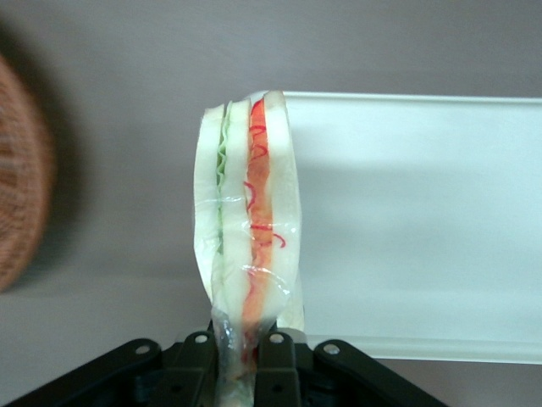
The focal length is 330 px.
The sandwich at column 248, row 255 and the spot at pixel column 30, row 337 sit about 0.371 meters from each other.
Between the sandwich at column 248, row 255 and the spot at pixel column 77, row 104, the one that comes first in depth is the sandwich at column 248, row 255.
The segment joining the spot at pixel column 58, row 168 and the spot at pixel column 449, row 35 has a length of 0.363 meters.
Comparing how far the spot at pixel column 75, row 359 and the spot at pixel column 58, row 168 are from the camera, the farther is the spot at pixel column 75, row 359.
